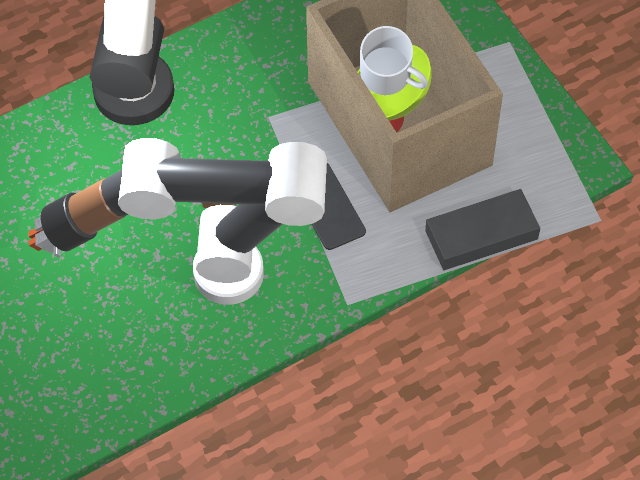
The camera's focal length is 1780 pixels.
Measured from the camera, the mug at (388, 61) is 9.7 feet away.
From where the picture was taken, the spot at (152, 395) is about 9.3 feet away.
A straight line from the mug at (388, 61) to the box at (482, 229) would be 1.1 feet long.
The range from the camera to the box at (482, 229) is 9.6 feet.
